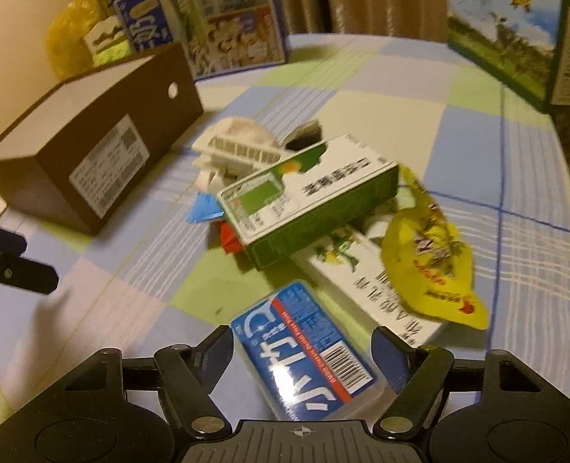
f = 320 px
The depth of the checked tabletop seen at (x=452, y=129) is 313 millimeters.
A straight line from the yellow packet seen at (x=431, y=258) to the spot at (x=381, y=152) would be 163 millimeters long.
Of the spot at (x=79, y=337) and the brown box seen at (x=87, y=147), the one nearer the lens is the spot at (x=79, y=337).
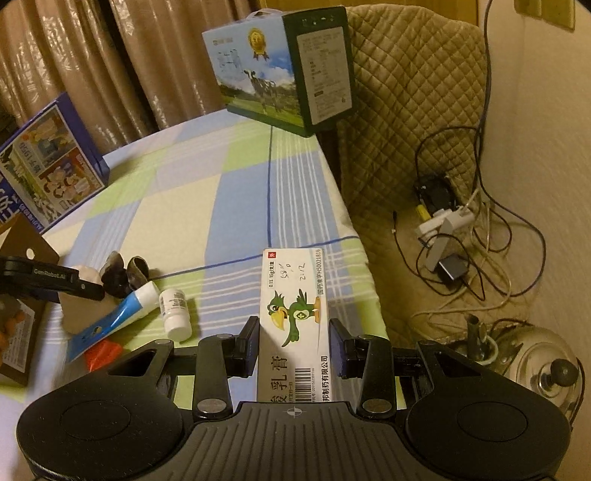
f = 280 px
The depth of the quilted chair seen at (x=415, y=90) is 538 millimeters.
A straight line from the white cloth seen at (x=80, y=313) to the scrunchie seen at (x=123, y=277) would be 72 millimeters long.
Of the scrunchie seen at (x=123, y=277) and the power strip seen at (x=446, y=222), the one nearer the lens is the scrunchie.
